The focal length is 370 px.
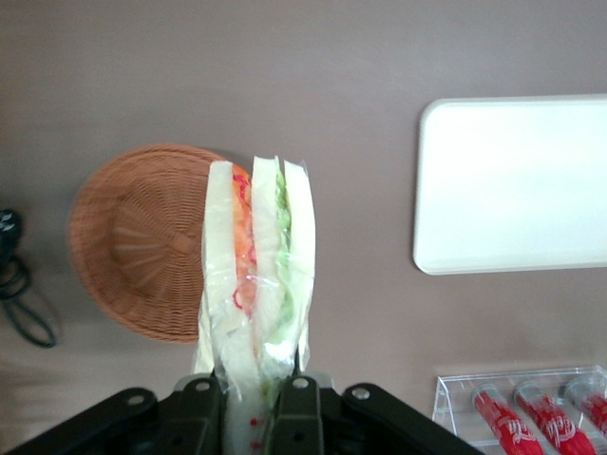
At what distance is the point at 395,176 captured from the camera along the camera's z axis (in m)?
0.553

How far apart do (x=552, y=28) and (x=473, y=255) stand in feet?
1.109

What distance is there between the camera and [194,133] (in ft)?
1.710

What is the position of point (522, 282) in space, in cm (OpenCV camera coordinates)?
(37.1, 9.3, 61.5)

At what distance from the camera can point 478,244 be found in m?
0.589

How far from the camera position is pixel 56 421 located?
0.649 meters

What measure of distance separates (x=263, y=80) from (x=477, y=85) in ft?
0.991

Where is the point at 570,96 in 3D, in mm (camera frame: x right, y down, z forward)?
(387, -190, 530)

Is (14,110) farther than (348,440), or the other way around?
(14,110)

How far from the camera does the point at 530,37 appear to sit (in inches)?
19.94

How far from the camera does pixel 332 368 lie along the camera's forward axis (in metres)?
0.645

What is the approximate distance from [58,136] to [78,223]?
0.130 m

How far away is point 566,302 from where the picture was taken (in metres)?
0.630

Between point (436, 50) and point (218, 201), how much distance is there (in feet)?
1.504

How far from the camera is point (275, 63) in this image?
50.0 cm

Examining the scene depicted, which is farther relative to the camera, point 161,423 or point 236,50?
point 236,50

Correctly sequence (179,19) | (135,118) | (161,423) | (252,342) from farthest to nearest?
(135,118) → (179,19) → (252,342) → (161,423)
